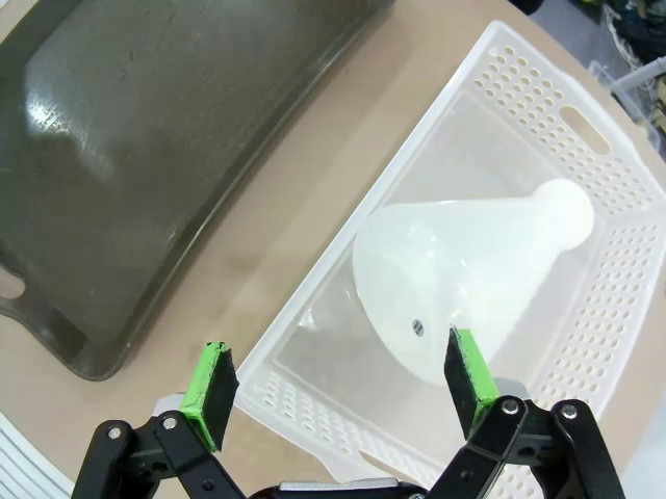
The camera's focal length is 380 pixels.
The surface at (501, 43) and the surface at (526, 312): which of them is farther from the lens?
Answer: the surface at (526, 312)
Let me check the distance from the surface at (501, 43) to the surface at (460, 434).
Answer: 11.5 inches
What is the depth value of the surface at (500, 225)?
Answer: 8.0 inches
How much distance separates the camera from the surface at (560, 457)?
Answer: 3.1 inches
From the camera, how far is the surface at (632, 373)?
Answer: 11.3 inches
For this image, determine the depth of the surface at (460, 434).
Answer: 10.1 inches
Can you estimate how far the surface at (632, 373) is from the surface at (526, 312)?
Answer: 6.7 inches
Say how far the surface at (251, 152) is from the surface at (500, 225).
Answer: 6.6 inches
